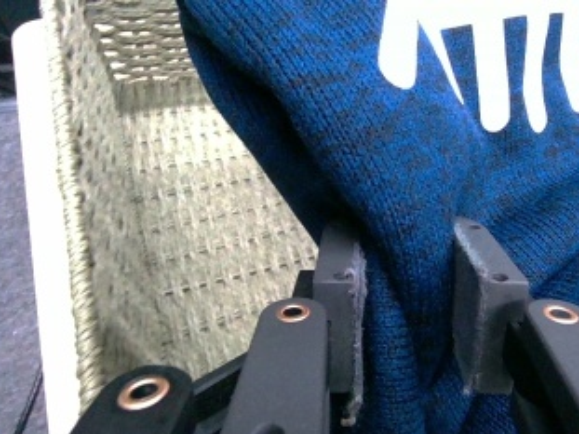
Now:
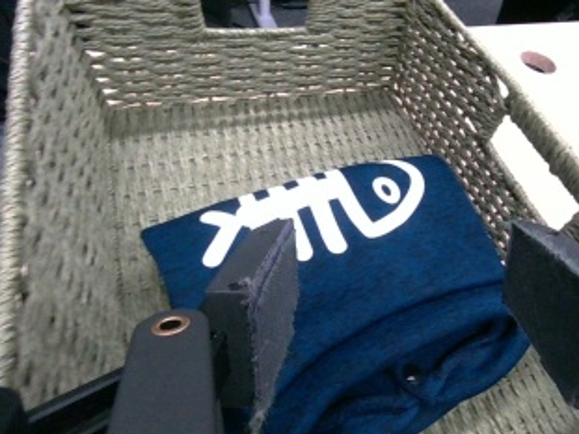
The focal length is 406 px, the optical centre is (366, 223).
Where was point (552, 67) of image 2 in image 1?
hidden
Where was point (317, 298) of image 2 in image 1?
hidden
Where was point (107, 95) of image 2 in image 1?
[115, 70]
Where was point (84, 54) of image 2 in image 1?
[94, 29]
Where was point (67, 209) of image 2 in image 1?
[106, 185]
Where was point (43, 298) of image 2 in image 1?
[103, 268]
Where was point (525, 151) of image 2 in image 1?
hidden
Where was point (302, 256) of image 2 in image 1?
hidden
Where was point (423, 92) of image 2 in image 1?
hidden
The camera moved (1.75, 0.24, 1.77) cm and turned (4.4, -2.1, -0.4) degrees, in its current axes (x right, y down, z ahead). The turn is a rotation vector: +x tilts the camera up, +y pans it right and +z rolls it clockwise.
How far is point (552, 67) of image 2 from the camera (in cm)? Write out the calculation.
Match in image 1: hidden, so can't triangulate
Depth by eye ≈ 51.1 cm
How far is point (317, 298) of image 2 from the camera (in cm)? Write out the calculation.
Match in image 1: hidden, so can't triangulate
Depth by eye ≈ 21.7 cm
